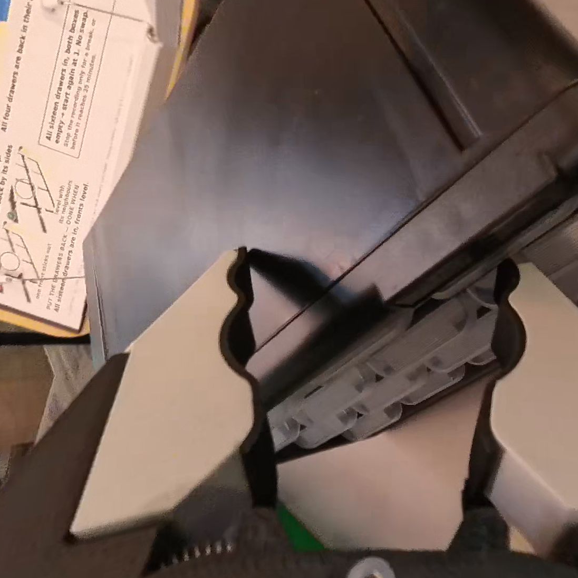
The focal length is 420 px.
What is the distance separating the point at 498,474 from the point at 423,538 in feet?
1.038

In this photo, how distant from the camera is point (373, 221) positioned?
4.48 inches

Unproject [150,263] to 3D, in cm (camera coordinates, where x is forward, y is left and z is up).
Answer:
(21.3, 6.0, 1.2)

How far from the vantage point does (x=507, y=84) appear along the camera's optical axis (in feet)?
0.289

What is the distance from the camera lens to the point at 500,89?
0.293 ft

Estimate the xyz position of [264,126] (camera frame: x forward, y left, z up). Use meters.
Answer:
(0.155, 0.007, 0.058)

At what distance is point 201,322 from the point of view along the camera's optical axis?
10.3 cm

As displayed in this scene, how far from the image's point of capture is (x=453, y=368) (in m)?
0.192

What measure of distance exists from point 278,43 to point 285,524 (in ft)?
1.357

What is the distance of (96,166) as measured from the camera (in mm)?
387

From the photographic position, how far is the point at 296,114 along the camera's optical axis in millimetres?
142

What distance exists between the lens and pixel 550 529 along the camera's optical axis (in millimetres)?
56

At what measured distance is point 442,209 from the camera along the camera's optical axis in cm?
9.8

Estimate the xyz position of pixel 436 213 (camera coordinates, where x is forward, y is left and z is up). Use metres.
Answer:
(0.099, -0.037, 0.019)
